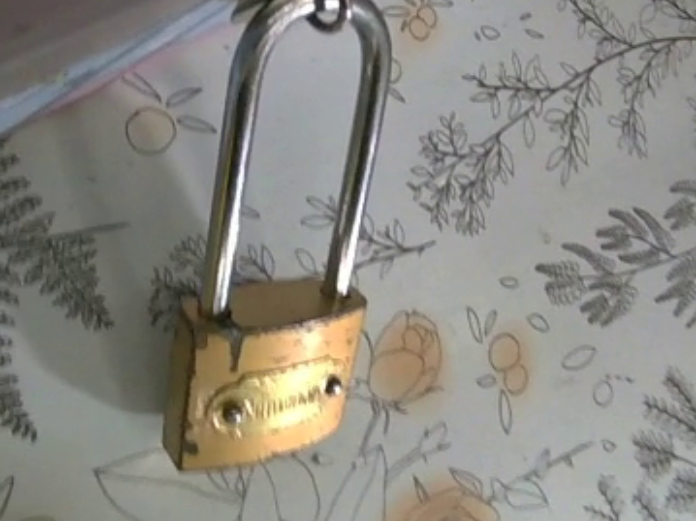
Find the gripper displacement, left-right and up-down in the camera view, that aligns it with the tiny brass padlock at pixel (x=264, y=351). Tell me briefly. -> 0.3 in left and 0.1 in up, roughly.
How much does the wrist need to advance for the fingertips to be even with the tiny brass padlock at pixel (x=264, y=351)? Tell me briefly. -> Something like 0.7 in.
